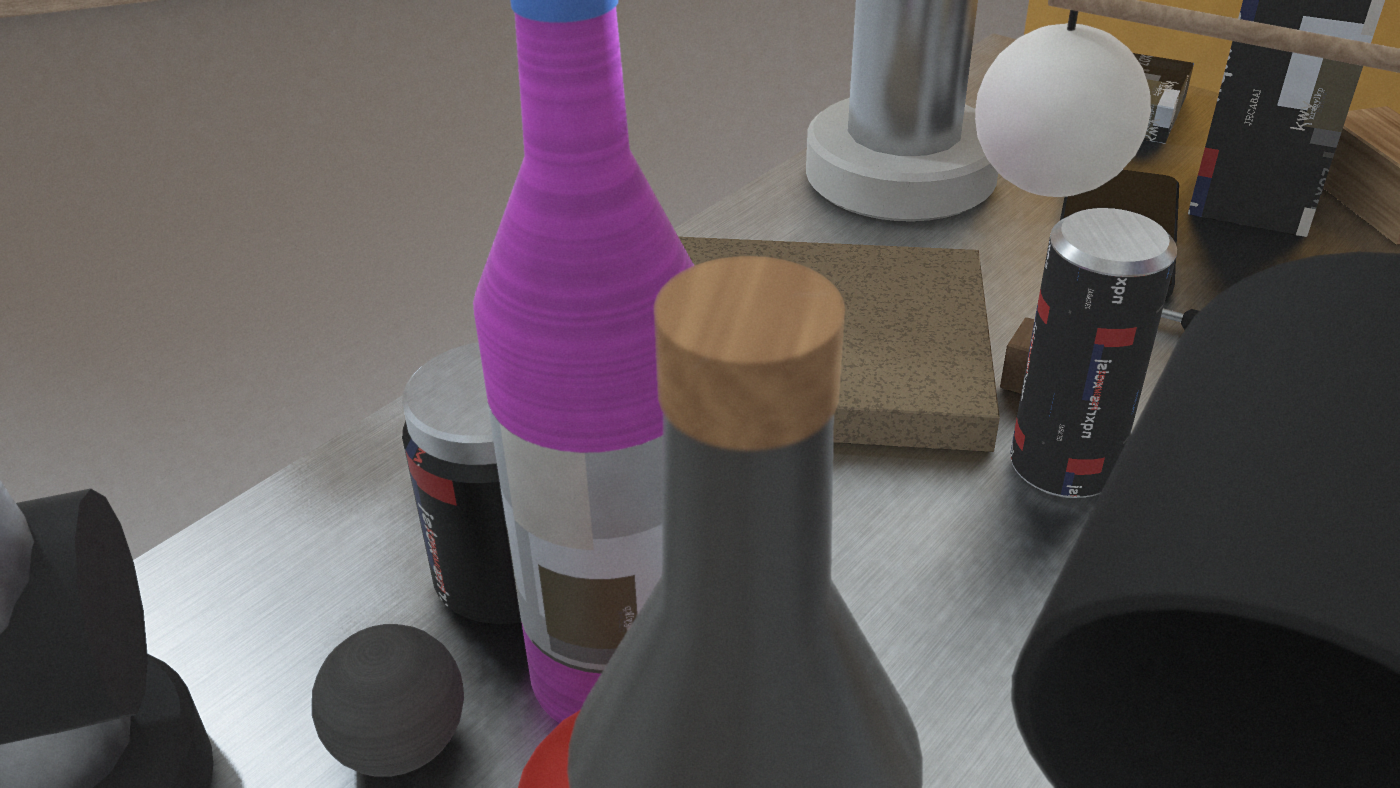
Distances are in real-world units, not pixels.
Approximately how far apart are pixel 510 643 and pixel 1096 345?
285mm

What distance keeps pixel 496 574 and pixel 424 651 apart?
0.190 feet

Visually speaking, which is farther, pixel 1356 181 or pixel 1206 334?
pixel 1356 181

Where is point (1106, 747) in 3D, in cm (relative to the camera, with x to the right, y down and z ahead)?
(7.4, 6.5, 22.6)

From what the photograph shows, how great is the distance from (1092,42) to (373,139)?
2073 mm

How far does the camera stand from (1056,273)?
1.756 ft

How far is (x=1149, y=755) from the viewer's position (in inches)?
9.05

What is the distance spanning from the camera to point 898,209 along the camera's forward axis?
2.623 feet

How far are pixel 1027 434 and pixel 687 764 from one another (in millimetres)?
395

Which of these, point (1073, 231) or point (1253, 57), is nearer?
point (1073, 231)

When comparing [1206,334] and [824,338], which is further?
[1206,334]

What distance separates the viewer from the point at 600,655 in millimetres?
461

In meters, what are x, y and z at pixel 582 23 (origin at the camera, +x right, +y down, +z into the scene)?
(-0.032, -0.101, 0.338)

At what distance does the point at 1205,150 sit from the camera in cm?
78.1

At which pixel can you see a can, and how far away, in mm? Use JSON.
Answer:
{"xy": [1090, 348], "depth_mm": 540}

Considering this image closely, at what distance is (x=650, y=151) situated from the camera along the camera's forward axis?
2.24 metres

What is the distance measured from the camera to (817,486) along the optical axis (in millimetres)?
206

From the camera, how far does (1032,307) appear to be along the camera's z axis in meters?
0.73
